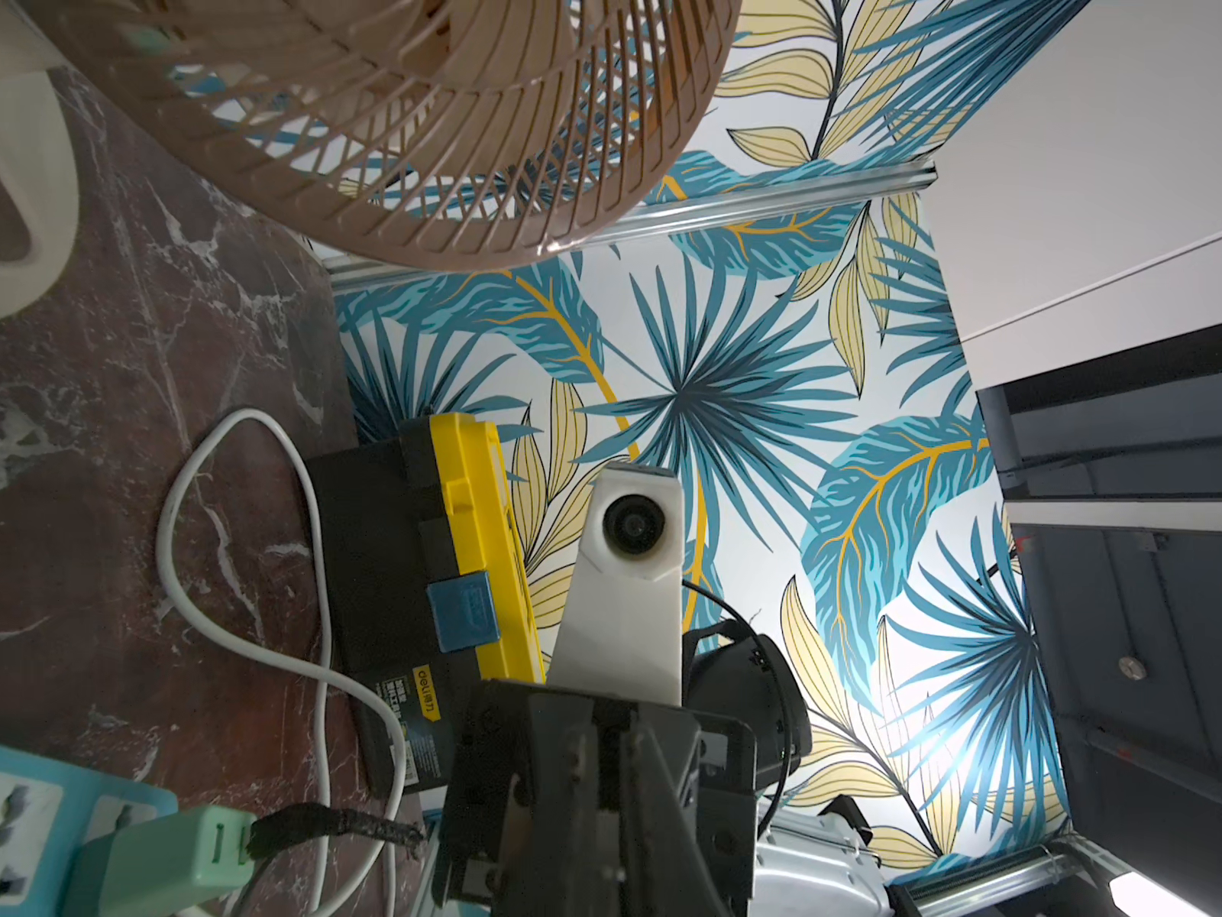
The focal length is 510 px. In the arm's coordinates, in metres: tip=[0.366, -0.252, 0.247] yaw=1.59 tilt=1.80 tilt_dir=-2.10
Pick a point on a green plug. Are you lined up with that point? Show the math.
Green plug: pixel (176, 861)
Spot straight below the gripper: left of the picture
Gap right in the picture ≈ -0.018 m (measured in the arm's xy plane; from this camera angle, the point appears right of the landing spot)
Gap up in the picture ≈ 0.131 m
Picture right, in the arm's axes = (cos(yaw), sin(yaw)) = (cos(1.59), sin(1.59)) = (-0.019, 1.000)
Picture up, in the arm's axes = (-sin(yaw), cos(yaw)) = (-1.000, -0.019)
Move = gap right × picture right + gap up × picture up = -0.018 × (-0.019, 1.000) + 0.131 × (-1.000, -0.019) = (-0.131, -0.020) m
New position = tip + move = (0.366, -0.252) + (-0.131, -0.020) = (0.235, -0.272) m
Distance to move = √((-0.131)² + (-0.020)²) = 0.133 m
Lined up (within 0.02 m)? 0.133 ≥ 0.02, so no
